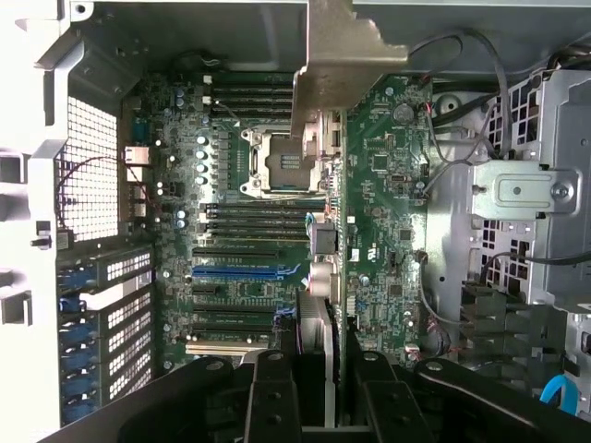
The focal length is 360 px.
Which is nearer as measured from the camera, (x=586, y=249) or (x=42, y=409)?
(x=42, y=409)

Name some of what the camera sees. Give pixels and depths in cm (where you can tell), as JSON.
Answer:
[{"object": "gpu", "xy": [329, 232]}, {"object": "drive cage", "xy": [518, 194], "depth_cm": 29.4}, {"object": "CPU socket", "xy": [281, 167], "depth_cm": 37.4}, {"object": "green motherboard", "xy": [388, 184], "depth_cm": 37.5}]

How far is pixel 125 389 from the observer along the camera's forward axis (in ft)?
1.070

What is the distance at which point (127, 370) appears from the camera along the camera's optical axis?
0.330 m

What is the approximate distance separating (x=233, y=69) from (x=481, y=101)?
0.856ft

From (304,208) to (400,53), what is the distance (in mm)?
293

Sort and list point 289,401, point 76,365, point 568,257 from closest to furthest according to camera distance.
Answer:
1. point 289,401
2. point 76,365
3. point 568,257

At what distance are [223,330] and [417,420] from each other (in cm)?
33.6

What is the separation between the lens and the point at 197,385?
0.300 ft

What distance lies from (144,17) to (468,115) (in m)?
0.322

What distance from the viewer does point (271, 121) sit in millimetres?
372

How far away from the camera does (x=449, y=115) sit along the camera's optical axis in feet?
1.244

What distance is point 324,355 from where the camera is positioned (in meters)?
0.116

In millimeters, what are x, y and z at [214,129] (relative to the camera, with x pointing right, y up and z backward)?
(-82, 99, -374)

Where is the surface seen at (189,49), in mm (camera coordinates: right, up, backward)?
(-94, 159, -324)

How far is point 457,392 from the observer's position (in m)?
0.091

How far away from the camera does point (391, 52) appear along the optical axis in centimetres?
8.5

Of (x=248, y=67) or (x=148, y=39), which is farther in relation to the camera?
(x=248, y=67)
